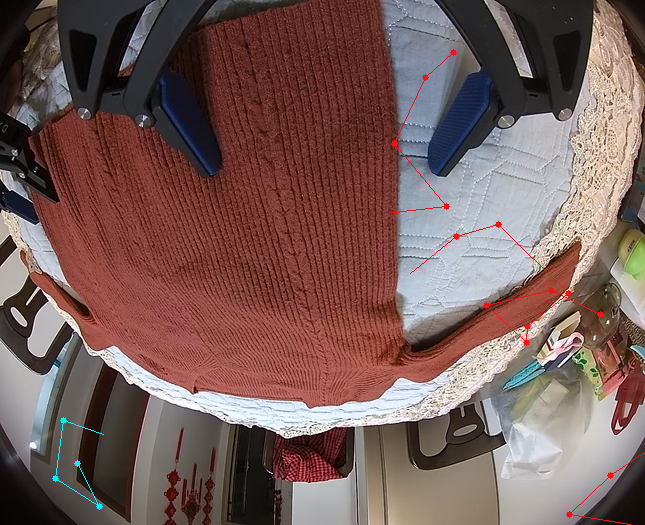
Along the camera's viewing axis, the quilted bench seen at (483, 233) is 5.3 inches out.
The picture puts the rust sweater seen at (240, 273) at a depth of 5.5 inches.
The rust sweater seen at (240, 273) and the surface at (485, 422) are 37.1 inches apart.
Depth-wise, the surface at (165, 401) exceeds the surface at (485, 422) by 42.8 inches.
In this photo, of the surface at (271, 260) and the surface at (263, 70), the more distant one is the surface at (271, 260).
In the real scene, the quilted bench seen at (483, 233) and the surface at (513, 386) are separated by 26.3 inches, point to point.
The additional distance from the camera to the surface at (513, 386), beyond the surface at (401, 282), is 11.9 inches.
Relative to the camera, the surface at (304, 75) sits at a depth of 3.1 inches.
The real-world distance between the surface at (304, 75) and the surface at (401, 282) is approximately 5.3 inches.
